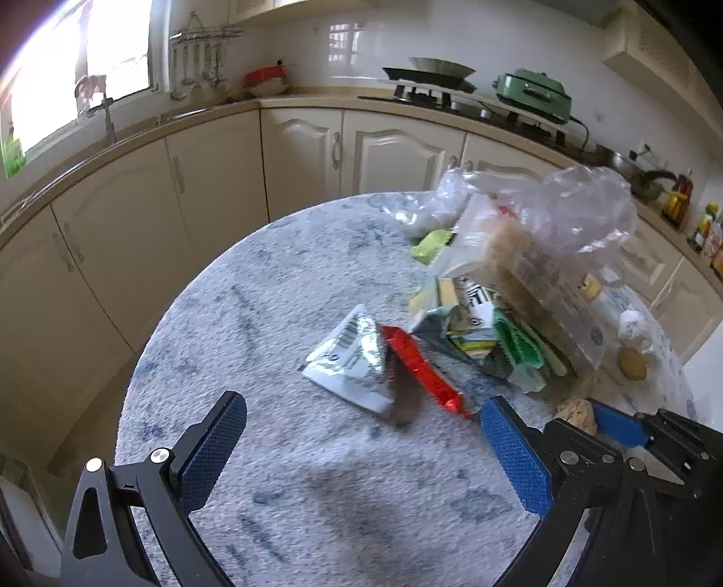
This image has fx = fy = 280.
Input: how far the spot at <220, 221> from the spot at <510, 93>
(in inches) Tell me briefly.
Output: The spot at <510, 93> lies at a distance from the spot at <220, 221> of about 39.0 inches.
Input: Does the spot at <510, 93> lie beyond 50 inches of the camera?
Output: no
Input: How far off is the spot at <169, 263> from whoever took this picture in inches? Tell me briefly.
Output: In camera coordinates, the spot at <169, 263> has a depth of 29.5 inches.
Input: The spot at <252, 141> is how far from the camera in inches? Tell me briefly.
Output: The distance between the lens and the spot at <252, 141> is 31.1 inches.
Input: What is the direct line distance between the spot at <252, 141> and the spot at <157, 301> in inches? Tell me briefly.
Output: The distance of the spot at <252, 141> from the spot at <157, 301> is about 24.3 inches.
